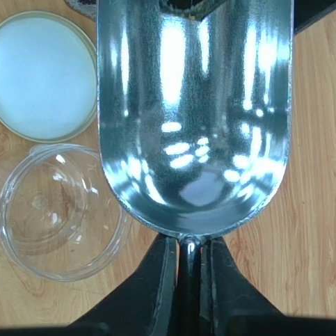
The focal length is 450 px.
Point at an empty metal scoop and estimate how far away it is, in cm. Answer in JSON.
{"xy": [196, 100], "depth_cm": 12.1}
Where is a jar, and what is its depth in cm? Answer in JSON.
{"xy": [50, 215], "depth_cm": 32.3}
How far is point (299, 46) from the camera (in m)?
0.466
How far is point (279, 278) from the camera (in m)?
0.495
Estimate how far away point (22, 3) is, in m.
0.292
